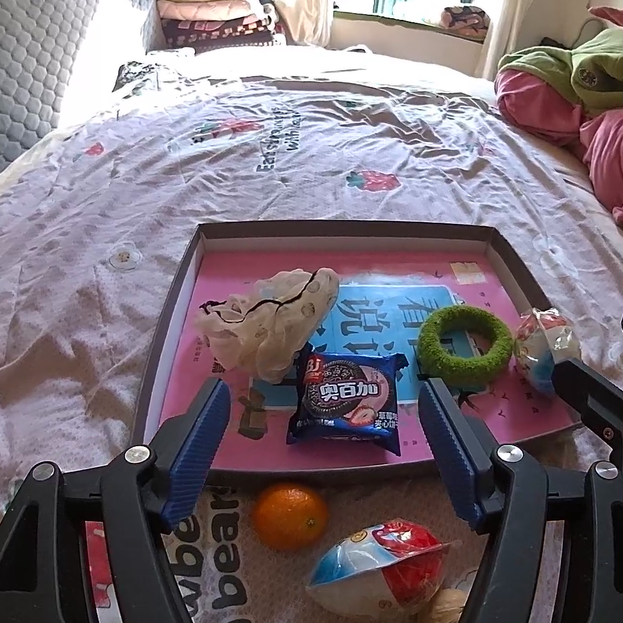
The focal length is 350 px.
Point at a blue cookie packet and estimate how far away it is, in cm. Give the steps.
Location: (348, 403)
Endpoints: (296, 393), (397, 404)
Apparent span = √((397 - 296)² + (404 - 393)²) = 102 px
Real span ≈ 5.9 cm
Depth = focal length × real span / apparent span = 350 × 5.9 / 102 = 20.2 cm
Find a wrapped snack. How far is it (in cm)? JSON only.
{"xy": [541, 346], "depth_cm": 20.5}
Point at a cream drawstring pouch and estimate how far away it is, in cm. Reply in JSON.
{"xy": [271, 322], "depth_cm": 20.9}
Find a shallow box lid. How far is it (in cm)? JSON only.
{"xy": [174, 311], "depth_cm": 25.0}
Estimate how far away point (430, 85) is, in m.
0.93
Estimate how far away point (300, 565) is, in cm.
14.8
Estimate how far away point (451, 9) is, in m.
1.98
